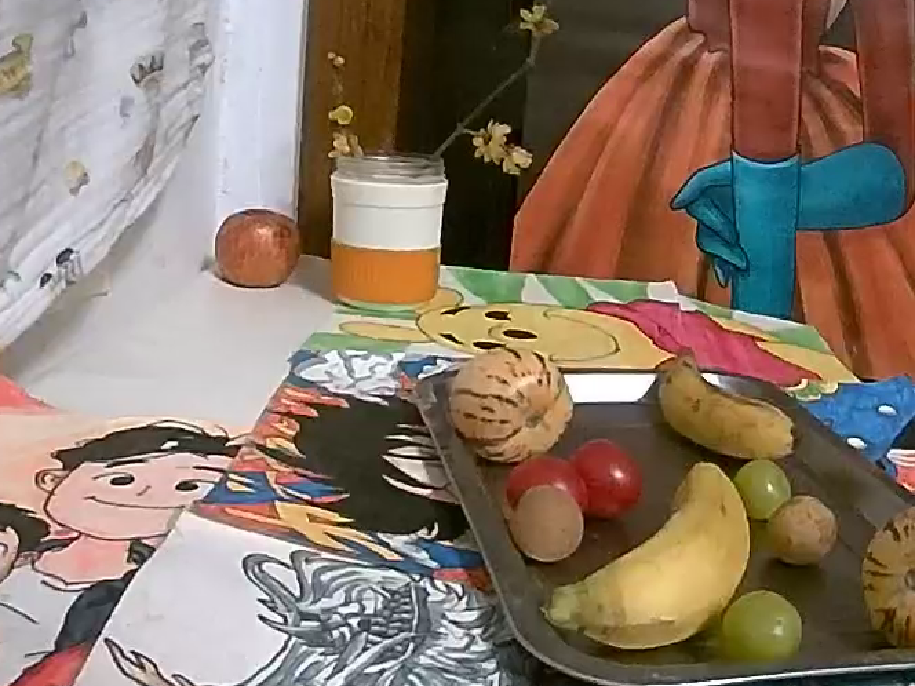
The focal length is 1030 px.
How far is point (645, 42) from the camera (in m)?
0.92
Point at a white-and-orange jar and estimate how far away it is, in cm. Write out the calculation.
Location: (385, 229)
Edges: (332, 227), (441, 236)
Size in pixels = √((441 − 332)² + (236 − 227)²) = 109 px
Actual size ≈ 7.8 cm
Distance from the camera = focal length × actual size / size in pixels = 1030 × 7.8 / 109 = 73.7 cm
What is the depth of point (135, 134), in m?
0.54
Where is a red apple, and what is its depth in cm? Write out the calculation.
Location: (256, 245)
Edges: (213, 244), (298, 252)
Size in pixels = √((298 − 213)² + (252 − 244)²) = 85 px
Actual size ≈ 6.6 cm
Distance from the camera = focal length × actual size / size in pixels = 1030 × 6.6 / 85 = 80.0 cm
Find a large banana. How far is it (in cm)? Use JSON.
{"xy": [674, 573], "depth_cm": 31.2}
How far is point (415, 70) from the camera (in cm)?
83.8
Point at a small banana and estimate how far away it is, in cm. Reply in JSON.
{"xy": [722, 408], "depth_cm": 47.3}
